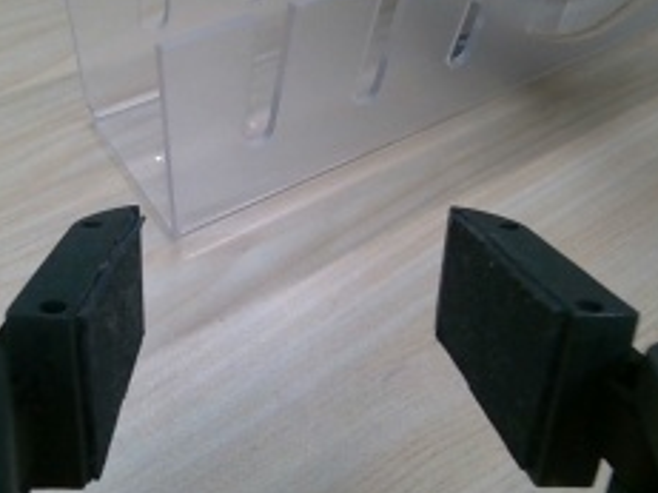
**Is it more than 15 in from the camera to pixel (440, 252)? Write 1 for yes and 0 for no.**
0

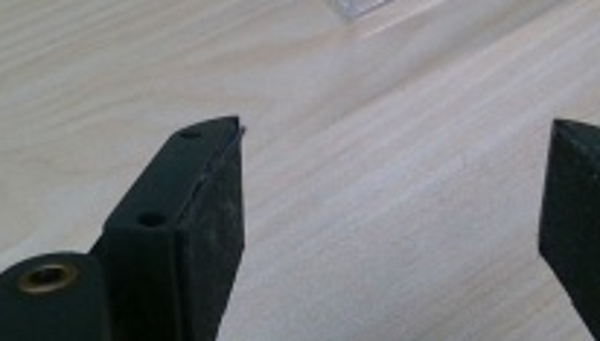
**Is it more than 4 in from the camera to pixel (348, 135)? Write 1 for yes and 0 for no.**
1

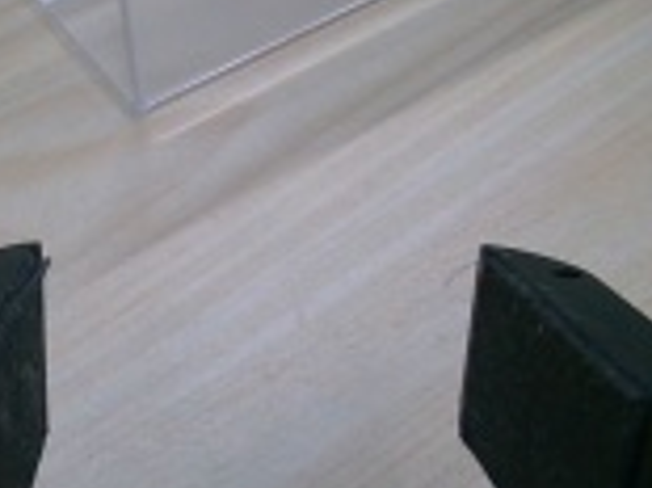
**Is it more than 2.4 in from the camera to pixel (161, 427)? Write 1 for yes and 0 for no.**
1

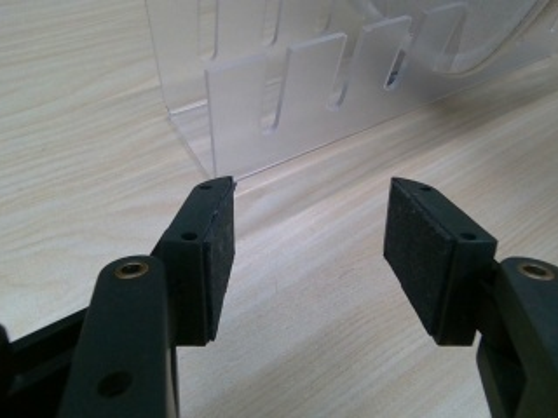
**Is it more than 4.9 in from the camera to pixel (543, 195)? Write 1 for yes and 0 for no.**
1

